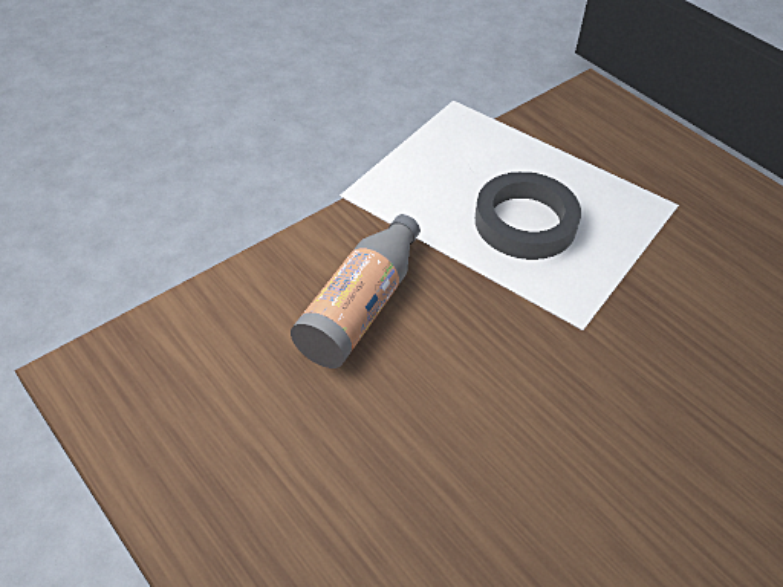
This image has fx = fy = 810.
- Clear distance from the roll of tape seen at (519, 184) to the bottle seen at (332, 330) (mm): 69 mm
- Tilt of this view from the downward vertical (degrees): 40°
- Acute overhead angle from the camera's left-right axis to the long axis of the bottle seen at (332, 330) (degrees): 62°
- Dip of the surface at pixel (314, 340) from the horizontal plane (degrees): 90°
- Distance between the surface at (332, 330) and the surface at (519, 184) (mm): 302 mm
